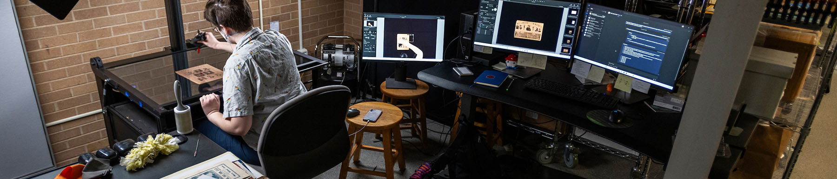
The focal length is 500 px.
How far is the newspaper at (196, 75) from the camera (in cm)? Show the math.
Edges: (174, 71), (223, 73)
Real size ≈ 26.7 cm
Size in the image = sqrt((223 - 174)^2 + (73 - 71)^2) = 49 px
Depth = focal length * real size / size in the image = 500 * 26.7 / 49 = 272.4 cm
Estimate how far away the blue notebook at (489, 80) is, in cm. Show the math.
Edges: (473, 82), (508, 74)
Real size ≈ 20.0 cm
Size in the image = sqrt((508 - 473)^2 + (82 - 74)^2) = 36 px
Depth = focal length * real size / size in the image = 500 * 20.0 / 36 = 277.8 cm
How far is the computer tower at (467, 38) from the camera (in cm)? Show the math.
Edges: (469, 11), (463, 58)
Real size ≈ 29.4 cm
Size in the image = sqrt((469 - 463)^2 + (58 - 11)^2) = 47 px
Depth = focal length * real size / size in the image = 500 * 29.4 / 47 = 312.8 cm
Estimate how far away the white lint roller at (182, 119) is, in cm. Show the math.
Edges: (184, 105), (189, 133)
Real size ≈ 11.7 cm
Size in the image = sqrt((189 - 184)^2 + (133 - 105)^2) = 28 px
Depth = focal length * real size / size in the image = 500 * 11.7 / 28 = 208.9 cm
